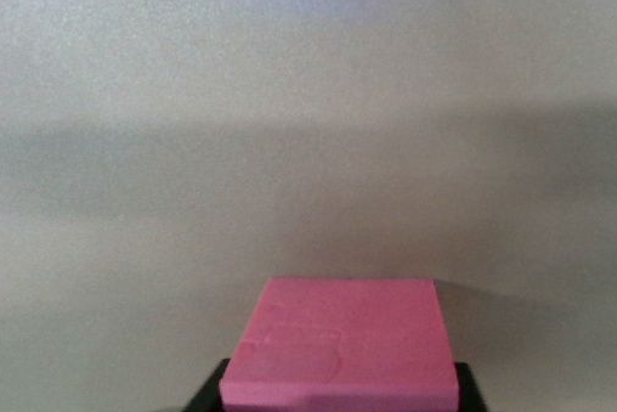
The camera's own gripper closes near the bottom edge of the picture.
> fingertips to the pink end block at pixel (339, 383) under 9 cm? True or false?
true
